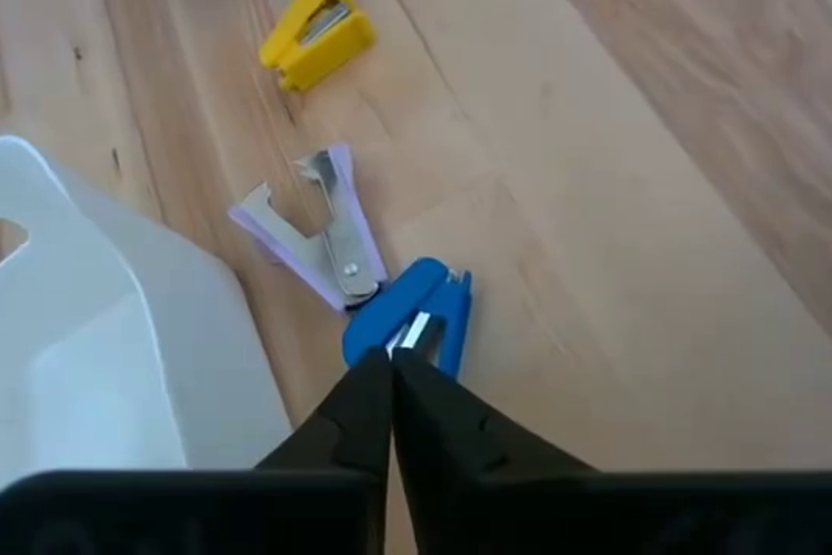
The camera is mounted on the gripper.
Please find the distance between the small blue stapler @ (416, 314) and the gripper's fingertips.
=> 3.8 centimetres
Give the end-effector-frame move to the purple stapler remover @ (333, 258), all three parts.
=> 1.4 centimetres to the left / 0.9 centimetres up / 5.2 centimetres forward
